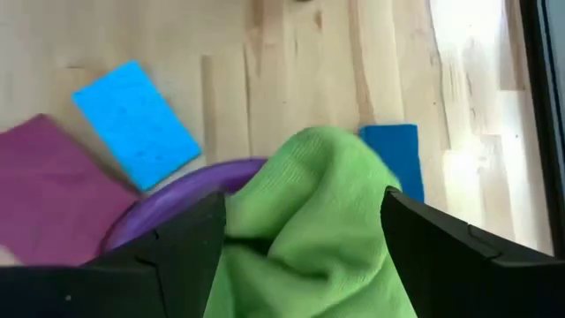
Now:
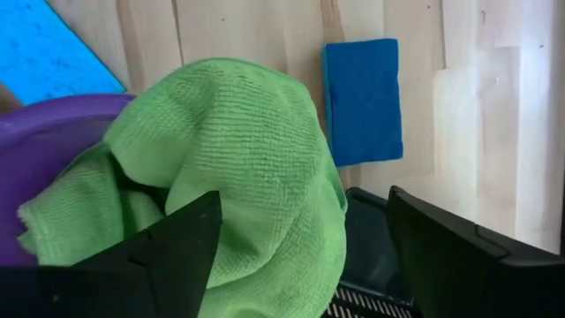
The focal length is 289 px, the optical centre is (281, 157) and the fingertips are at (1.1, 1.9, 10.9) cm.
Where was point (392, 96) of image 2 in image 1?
[415, 169]
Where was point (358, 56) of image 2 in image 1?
[389, 135]
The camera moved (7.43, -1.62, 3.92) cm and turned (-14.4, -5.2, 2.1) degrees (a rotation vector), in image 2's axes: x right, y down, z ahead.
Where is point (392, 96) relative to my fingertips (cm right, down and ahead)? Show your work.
In image 1: (415, 169)
Lens distortion: small
Without the rotation = (415, 169) rotated by (14.4, 5.2, -2.1) degrees = (451, 88)
Shift in x = 451 − 392 = 59 px
Pixels from centre = 451 − 281 = 170 px
Depth = (focal length × move right − pixels from centre × move ahead) / shift = (289 × 7.43 − 170 × 3.92) / 59 = (2147.27 − 666.4) / 59 = 1480.87 / 59 = 25.1 cm
Right of the camera = (x − centre x) × depth / focal length = (392 − 281) × 25.1 / 289 = 9.6 cm
Down from the camera = (y − centre y) × depth / focal length = (96 − 157) × 25.1 / 289 = -5.3 cm
From the fingertips = (right, down, depth) − fingertips = (9.6, -5.3, 25.1) − (1.1, 1.9, 10.9) = (8.5, -7.2, 14.2) cm
Would the fingertips close on that exact spot? no
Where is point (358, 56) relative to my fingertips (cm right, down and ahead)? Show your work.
In image 1: (389, 135)
Lens distortion: small
Without the rotation = (389, 135) rotated by (14.4, 5.2, -2.1) degrees = (425, 51)
Shift in x = 425 − 358 = 67 px
Pixels from centre = 425 − 281 = 144 px
Depth = (focal length × move right − pixels from centre × move ahead) / shift = (289 × 7.43 − 144 × 3.92) / 67 = (2147.27 − 564.48) / 67 = 1582.79 / 67 = 23.6 cm
Right of the camera = (x − centre x) × depth / focal length = (358 − 281) × 23.6 / 289 = 6.3 cm
Down from the camera = (y − centre y) × depth / focal length = (56 − 157) × 23.6 / 289 = -8.2 cm
From the fingertips = (right, down, depth) − fingertips = (6.3, -8.2, 23.6) − (1.1, 1.9, 10.9) = (5.2, -10.1, 12.7) cm
Would the fingertips close on that exact spot? no
